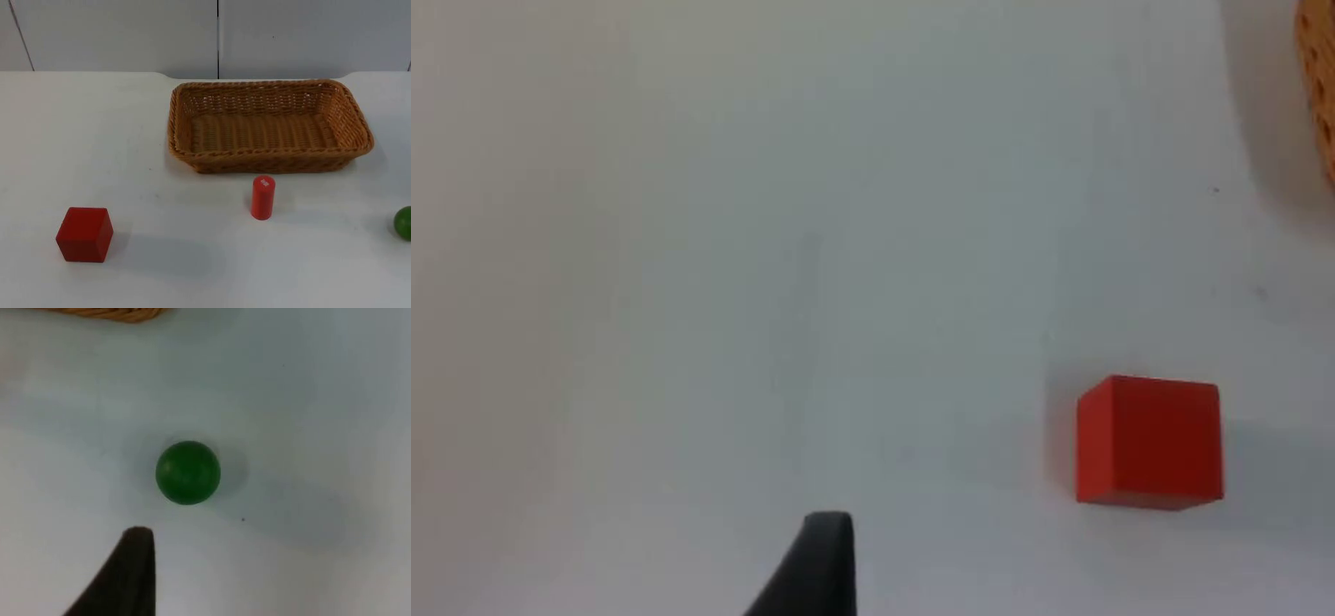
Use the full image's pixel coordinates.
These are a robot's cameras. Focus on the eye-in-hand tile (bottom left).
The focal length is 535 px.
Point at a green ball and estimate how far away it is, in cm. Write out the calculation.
Position in the image: (189, 473)
Edges: (155, 473), (220, 473)
Size in the image = 220 − 155 = 65 px
Actual size ≈ 4.4 cm
Distance from the camera = focal length × actual size / size in the image = 535 × 4.4 / 65 = 36.2 cm
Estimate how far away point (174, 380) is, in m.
0.407
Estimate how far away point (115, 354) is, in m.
0.414
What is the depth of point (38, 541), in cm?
37.9
